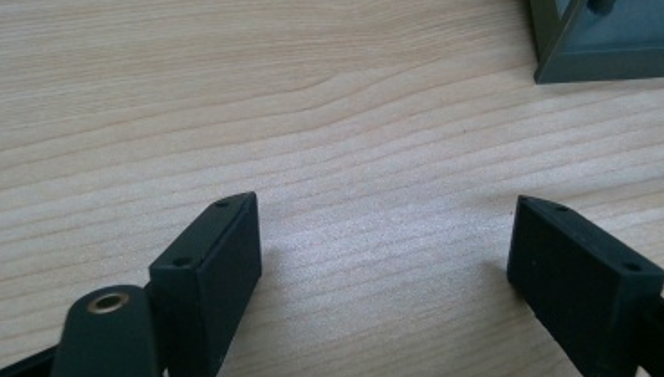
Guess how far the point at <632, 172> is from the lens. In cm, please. 12.2 cm
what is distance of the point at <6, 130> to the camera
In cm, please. 13.7 cm
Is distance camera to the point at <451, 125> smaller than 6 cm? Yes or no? no
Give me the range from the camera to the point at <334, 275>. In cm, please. 11.0 cm
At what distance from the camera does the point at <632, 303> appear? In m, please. 0.060 m
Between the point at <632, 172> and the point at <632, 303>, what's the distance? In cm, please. 8.2 cm
